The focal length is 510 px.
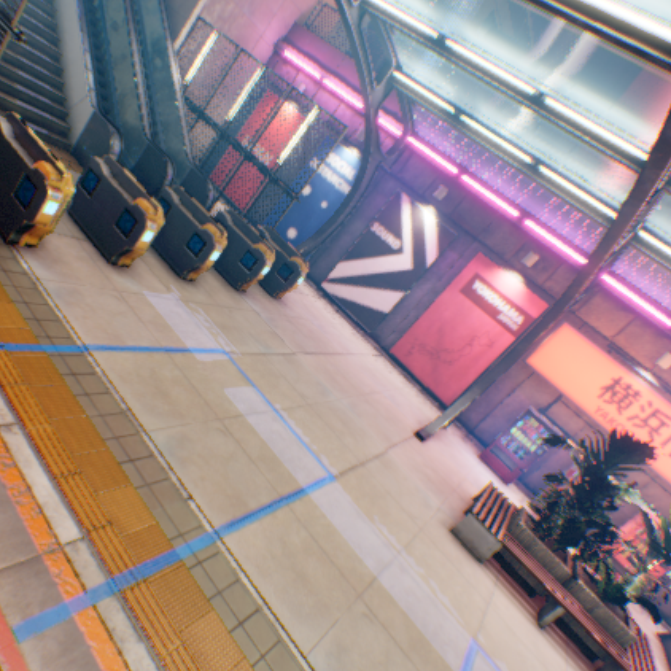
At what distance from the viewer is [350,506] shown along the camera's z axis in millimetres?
8102

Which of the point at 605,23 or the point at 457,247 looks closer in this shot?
the point at 605,23

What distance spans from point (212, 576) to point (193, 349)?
436 cm

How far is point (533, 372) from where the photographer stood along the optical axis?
53.1ft

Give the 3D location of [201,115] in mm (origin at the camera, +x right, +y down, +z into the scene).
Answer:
(-4572, -7422, 16681)

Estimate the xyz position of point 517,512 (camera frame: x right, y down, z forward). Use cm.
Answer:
(361, 359, 1085)

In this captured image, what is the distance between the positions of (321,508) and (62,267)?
551 centimetres

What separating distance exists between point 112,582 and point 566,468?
1405 cm

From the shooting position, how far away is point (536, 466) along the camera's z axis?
631 inches

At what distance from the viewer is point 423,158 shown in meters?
16.6

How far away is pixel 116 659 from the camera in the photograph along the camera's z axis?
3772 millimetres

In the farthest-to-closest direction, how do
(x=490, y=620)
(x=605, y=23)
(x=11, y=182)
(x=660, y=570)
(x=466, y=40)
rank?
1. (x=466, y=40)
2. (x=660, y=570)
3. (x=490, y=620)
4. (x=11, y=182)
5. (x=605, y=23)

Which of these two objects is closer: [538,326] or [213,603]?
[213,603]

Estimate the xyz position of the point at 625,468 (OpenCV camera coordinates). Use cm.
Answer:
(546, 254, 1049)

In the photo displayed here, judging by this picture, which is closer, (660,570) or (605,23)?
(605,23)

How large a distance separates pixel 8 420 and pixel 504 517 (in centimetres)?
942

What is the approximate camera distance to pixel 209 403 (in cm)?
758

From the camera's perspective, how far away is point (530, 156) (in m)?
12.6

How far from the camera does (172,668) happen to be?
4005 mm

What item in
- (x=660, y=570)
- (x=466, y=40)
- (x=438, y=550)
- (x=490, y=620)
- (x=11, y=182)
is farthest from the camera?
(x=466, y=40)

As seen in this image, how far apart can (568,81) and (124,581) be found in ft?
133

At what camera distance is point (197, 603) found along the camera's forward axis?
4680 millimetres

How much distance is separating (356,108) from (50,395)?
16.3 meters
